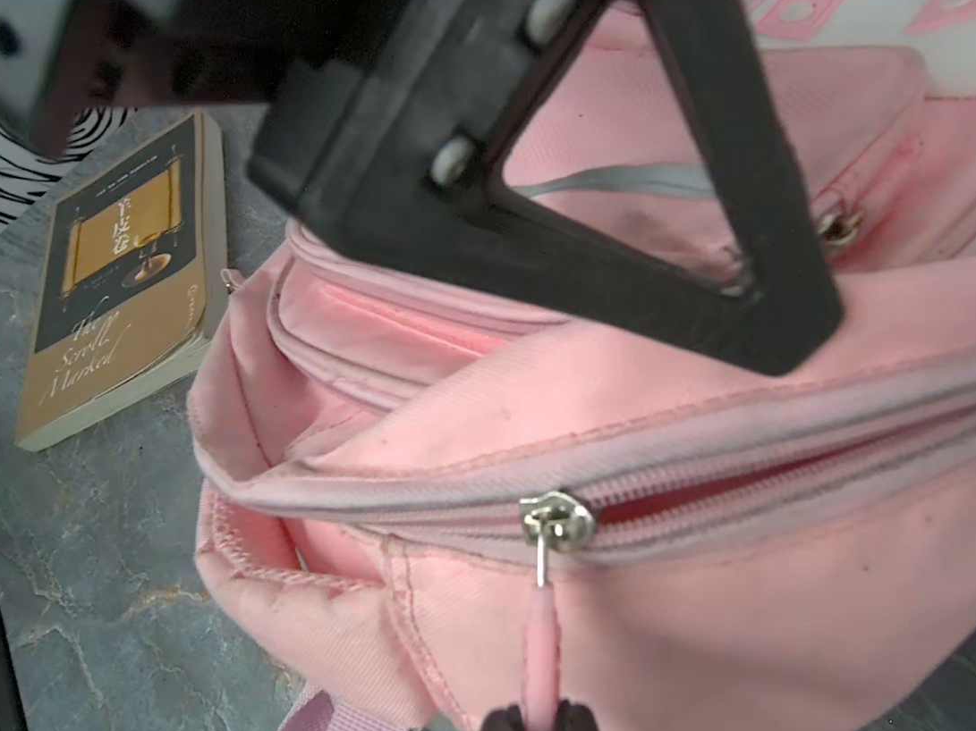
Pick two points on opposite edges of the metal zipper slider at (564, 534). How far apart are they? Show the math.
Actual size: about 1.1 cm
Edges: (531, 543), (596, 527)
Size in the image = sqrt((596 - 531)^2 + (543 - 527)^2) = 67 px
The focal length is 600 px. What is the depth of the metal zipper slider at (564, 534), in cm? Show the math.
Depth = focal length * actual size / size in the image = 600 * 1.1 / 67 = 9.9 cm
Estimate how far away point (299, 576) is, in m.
0.15
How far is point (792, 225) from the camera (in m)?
0.09
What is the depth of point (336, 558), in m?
0.15
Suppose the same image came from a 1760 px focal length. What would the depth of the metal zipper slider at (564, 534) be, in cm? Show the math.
Depth = focal length * actual size / size in the image = 1760 * 1.1 / 67 = 28.9 cm
